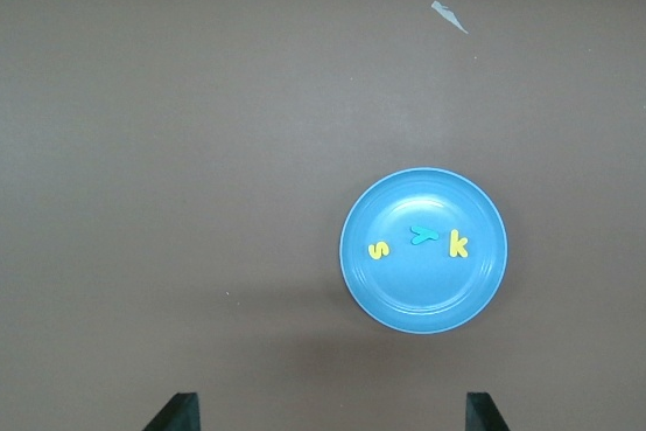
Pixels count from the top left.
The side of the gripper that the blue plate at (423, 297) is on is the right.
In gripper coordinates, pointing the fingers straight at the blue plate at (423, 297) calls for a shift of 8.4 cm right and 5.2 cm down.
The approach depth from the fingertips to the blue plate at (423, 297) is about 38.6 cm.
